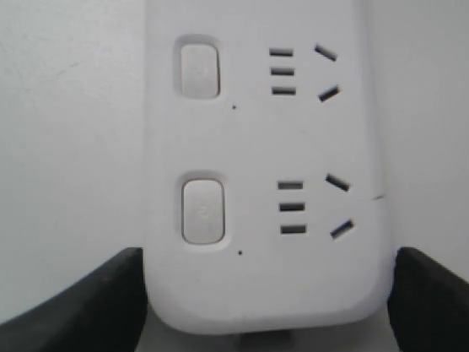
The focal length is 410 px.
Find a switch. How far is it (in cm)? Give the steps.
Position in the image: (202, 194)
Edges: (203, 180), (203, 243)
Span in pixels = 243 − 180 = 63 px
True span ≈ 1.7 cm
Distance = focal length × true span ÷ span in pixels = 410 × 1.7 ÷ 63 = 11.1 cm
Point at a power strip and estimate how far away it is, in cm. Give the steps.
Position in the image: (267, 230)
Edges: (148, 167), (379, 167)
Span in pixels = 379 − 148 = 231 px
True span ≈ 6.7 cm
Distance = focal length × true span ÷ span in pixels = 410 × 6.7 ÷ 231 = 11.9 cm
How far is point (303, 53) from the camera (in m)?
0.130
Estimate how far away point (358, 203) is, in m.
0.120
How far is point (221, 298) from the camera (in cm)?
10.7
